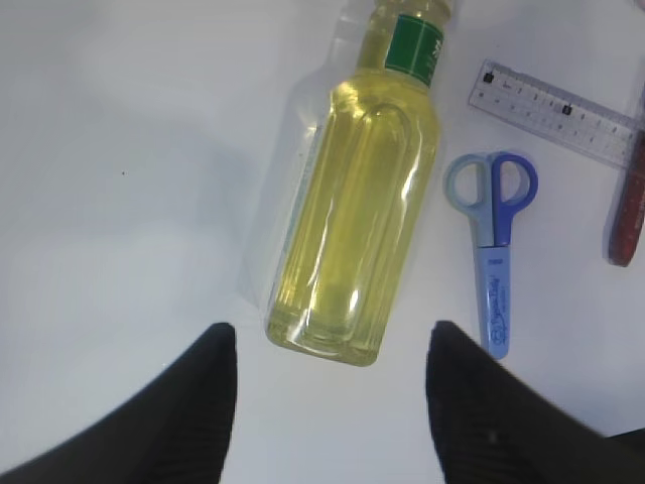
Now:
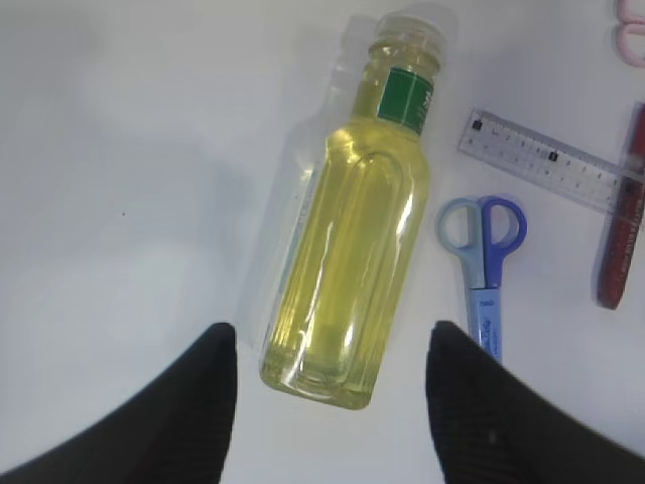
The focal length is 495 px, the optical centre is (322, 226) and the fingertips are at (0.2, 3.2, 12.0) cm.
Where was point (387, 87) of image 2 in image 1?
[395, 35]
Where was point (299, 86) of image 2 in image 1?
[302, 38]
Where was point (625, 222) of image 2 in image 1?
[639, 177]
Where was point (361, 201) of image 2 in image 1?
[367, 156]
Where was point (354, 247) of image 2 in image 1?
[360, 204]
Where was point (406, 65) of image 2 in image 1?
[415, 11]
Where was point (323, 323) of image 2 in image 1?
[328, 282]
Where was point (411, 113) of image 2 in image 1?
[420, 63]
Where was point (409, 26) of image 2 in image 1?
out of view
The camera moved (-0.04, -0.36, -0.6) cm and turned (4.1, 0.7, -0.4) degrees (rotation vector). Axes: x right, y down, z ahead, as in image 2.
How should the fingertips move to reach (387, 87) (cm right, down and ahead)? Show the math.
Match in image 1: (395, 35)
Lens distortion: small, but there's too little parallax to triangulate reliably
Depth by eye: about 25.7 cm
Right of the camera = (x - centre x) * depth / focal length = (387 - 322) * 25.7 / 495 = 3.4 cm
Down from the camera = (y - centre y) * depth / focal length = (87 - 226) * 25.7 / 495 = -7.2 cm
Offset = (right, down, depth) - fingertips = (3.4, -7.2, 25.7) - (0.2, 3.2, 12.0) = (3.2, -10.4, 13.7) cm
Between the fingers? no
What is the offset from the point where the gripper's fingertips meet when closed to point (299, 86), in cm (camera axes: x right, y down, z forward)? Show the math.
Match in image 1: (302, 38)
Lens distortion: small, but there's too little parallax to triangulate reliably
Depth by eye: about 30.1 cm
Right of the camera = (x - centre x) * depth / focal length = (299 - 322) * 30.1 / 495 = -1.4 cm
Down from the camera = (y - centre y) * depth / focal length = (86 - 226) * 30.1 / 495 = -8.5 cm
Offset = (right, down, depth) - fingertips = (-1.4, -8.5, 30.1) - (0.2, 3.2, 12.0) = (-1.6, -11.7, 18.1) cm
Between the fingers? no
